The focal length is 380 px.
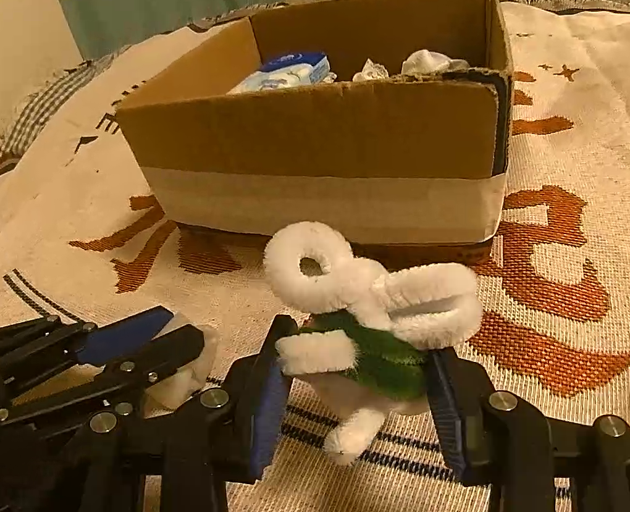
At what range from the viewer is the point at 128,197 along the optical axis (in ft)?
1.12

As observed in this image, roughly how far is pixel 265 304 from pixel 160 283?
91 mm

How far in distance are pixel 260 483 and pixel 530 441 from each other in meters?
0.13

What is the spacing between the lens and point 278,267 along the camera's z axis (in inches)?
4.32

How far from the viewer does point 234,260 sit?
245 mm

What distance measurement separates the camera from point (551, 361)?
0.15m

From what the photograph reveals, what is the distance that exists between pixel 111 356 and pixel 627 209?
0.992ft

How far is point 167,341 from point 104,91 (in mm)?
520

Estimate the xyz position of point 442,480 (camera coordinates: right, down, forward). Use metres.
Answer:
(0.049, 0.094, 0.132)

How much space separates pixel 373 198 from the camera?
17.5cm

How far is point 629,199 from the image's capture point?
17.8cm

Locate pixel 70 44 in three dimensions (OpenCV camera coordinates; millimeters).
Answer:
(-712, -567, 787)

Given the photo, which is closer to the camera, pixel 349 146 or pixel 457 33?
pixel 349 146

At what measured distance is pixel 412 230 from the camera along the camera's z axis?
0.18 m

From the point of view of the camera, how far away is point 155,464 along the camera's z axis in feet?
0.22

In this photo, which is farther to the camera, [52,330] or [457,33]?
[457,33]

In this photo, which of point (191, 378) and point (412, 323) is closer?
point (412, 323)

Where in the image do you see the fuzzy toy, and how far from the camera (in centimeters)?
[378, 308], 10.5 centimeters
